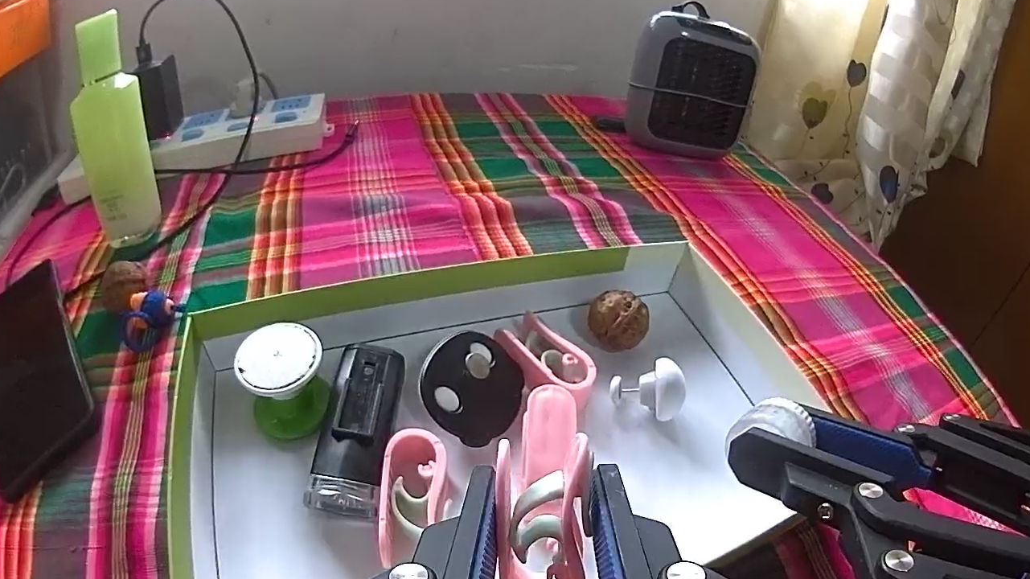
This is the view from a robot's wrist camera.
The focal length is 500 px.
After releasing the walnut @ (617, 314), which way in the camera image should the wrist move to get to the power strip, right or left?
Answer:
left
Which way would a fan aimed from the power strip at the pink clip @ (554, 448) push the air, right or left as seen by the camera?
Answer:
right
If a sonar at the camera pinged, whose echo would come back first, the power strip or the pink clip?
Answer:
the pink clip
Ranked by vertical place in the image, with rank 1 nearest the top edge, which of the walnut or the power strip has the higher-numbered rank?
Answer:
the walnut
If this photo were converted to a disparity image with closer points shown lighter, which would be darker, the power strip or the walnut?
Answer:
the power strip
